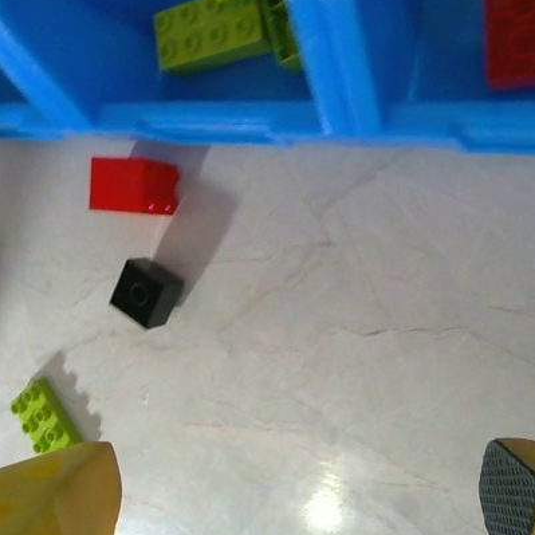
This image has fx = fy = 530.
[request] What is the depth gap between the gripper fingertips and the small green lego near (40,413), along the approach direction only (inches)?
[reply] Approximately 8.3in.
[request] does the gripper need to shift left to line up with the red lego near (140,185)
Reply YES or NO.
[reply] YES
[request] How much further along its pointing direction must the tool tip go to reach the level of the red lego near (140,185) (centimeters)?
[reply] Close to 21.7cm.
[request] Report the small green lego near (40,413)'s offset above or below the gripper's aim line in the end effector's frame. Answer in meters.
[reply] The gripper should go 0.175m down.
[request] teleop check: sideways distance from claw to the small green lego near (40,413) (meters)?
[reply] About 0.176m left.
